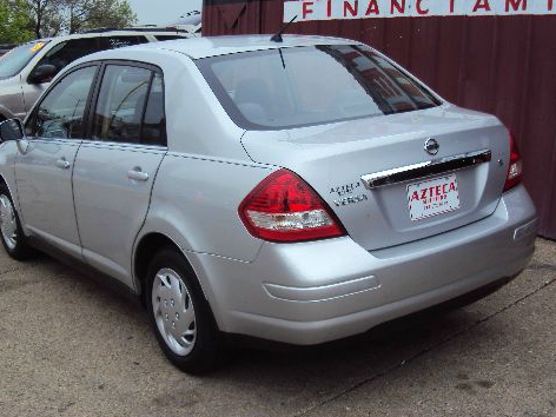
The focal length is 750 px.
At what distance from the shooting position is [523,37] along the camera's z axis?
5748 mm

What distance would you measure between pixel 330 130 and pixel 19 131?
2860 mm

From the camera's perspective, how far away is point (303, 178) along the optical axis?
3.08 metres

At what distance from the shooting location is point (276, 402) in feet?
11.5

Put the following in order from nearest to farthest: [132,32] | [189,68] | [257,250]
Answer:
[257,250], [189,68], [132,32]

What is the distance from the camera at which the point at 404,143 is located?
330 cm

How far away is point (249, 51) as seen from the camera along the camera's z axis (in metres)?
4.05

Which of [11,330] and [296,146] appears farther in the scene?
[11,330]

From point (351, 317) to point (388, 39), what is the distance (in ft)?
14.0

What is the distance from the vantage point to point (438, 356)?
390cm

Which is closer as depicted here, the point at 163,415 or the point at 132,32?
the point at 163,415

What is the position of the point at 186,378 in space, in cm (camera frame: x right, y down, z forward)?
(-46, 86, 378)

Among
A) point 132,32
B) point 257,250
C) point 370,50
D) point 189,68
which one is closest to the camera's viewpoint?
point 257,250

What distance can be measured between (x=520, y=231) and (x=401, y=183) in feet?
2.66

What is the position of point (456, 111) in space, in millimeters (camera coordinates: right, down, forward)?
(944, -514, 3958)

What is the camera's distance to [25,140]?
5.23 m

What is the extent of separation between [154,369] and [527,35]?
380cm

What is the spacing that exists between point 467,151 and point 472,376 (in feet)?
3.63

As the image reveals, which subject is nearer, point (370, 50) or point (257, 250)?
point (257, 250)

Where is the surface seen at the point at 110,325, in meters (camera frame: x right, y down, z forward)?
(-1.03, 0.72, 4.56)

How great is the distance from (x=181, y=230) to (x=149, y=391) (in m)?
0.84

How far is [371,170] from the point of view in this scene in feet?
10.4

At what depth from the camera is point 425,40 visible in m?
6.46
